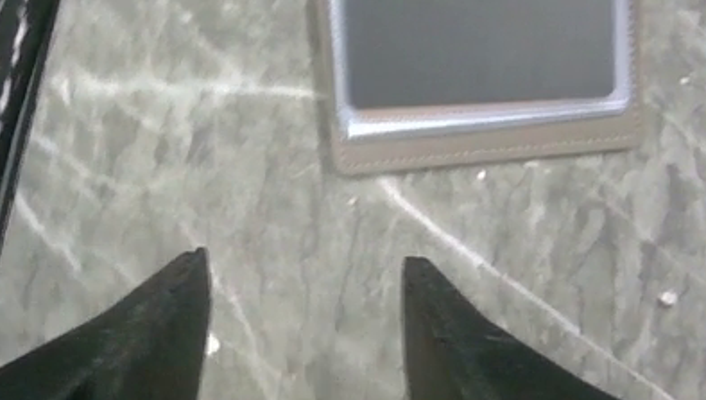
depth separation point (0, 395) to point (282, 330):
18.5 cm.
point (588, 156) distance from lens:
26.5 cm.
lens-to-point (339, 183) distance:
25.9 cm.
